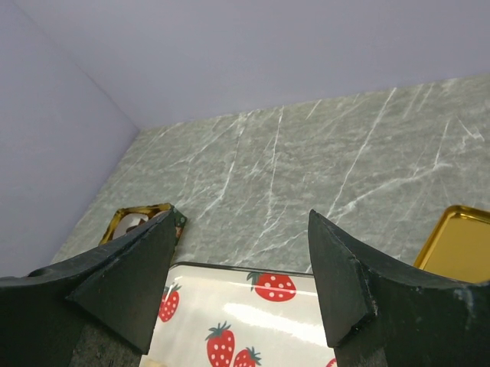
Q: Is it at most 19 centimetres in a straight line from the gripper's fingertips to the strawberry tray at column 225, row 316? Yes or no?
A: no
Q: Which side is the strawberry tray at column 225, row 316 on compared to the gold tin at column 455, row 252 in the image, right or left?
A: left
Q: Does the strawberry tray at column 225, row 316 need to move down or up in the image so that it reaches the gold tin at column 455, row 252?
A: up
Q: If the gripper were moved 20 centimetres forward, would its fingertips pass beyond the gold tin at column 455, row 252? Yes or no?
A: yes
